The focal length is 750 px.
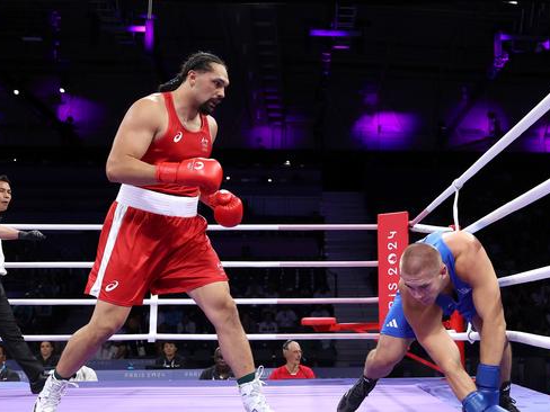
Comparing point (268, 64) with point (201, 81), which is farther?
point (268, 64)

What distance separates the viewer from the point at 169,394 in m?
3.39

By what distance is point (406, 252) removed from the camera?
82.2 inches

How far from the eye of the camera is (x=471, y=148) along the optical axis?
622 inches

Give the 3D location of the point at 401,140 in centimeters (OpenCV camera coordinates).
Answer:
(271, -141, 1605)

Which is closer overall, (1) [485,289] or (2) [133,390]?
(1) [485,289]

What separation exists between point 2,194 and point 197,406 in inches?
60.7

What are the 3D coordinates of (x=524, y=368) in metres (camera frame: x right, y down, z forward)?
(2.45, 1.60, 7.40)

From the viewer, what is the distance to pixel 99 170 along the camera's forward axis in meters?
15.5

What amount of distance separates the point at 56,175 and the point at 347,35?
7453mm

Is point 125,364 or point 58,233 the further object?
point 58,233

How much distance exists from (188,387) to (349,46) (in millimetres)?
8996

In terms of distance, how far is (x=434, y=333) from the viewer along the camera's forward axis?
2.24 metres

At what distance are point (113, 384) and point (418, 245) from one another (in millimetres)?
2234

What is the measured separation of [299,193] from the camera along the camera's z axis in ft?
50.6

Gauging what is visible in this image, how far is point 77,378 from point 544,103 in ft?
12.9

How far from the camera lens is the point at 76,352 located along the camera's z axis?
239 centimetres

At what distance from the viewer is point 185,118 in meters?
2.46

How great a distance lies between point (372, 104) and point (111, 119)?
5.49 m

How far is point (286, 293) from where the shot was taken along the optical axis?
440 inches

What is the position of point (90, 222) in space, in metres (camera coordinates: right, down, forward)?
(-3.51, 0.31, 14.20)

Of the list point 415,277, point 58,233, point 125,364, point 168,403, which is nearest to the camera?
point 415,277

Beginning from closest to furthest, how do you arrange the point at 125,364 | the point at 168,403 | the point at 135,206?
the point at 135,206
the point at 168,403
the point at 125,364
